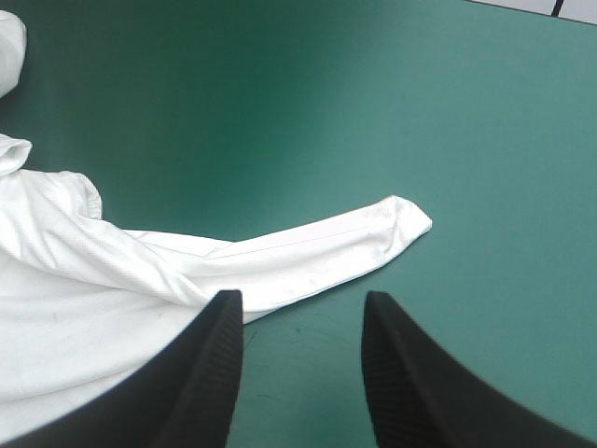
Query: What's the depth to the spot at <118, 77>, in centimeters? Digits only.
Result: 49
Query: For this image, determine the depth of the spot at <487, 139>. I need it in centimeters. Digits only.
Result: 43
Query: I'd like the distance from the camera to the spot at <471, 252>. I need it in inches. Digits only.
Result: 16
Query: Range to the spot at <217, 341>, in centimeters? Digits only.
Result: 9
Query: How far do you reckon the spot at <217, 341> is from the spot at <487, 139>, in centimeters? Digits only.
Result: 40
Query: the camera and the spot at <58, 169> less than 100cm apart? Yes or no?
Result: yes
